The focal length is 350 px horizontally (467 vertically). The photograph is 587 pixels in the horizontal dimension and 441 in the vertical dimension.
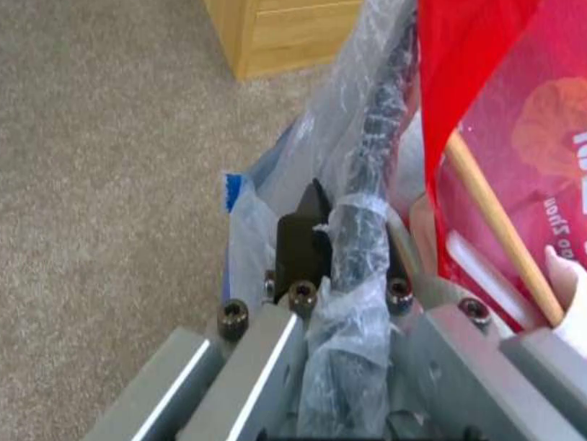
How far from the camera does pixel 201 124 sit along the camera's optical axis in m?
0.486

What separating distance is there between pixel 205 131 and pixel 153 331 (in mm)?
214

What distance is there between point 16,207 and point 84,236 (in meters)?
0.074

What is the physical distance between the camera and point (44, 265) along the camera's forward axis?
0.363m

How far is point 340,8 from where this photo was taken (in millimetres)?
542

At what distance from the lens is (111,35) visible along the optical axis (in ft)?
1.657

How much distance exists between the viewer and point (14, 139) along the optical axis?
407mm

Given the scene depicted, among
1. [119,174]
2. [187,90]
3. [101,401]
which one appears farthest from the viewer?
[187,90]

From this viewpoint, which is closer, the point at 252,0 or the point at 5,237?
the point at 5,237

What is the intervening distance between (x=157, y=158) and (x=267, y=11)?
211 millimetres

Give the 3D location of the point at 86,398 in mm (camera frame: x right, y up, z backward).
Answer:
(-192, -124, -328)

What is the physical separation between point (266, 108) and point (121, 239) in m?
0.249

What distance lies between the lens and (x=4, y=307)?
338mm

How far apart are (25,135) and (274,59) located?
0.335 metres

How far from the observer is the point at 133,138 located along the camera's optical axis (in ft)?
1.473

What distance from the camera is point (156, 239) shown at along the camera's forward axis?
406mm

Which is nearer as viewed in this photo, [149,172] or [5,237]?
[5,237]

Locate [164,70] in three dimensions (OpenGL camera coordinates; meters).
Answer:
(-0.187, 0.163, -0.506)

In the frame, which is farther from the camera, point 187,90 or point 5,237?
point 187,90

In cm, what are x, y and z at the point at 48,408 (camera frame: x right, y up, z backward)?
(-22.0, -12.7, -31.8)

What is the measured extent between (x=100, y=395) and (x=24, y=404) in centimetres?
6.1

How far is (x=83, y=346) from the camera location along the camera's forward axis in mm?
344

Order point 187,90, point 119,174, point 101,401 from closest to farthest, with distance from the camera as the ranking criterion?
point 101,401
point 119,174
point 187,90
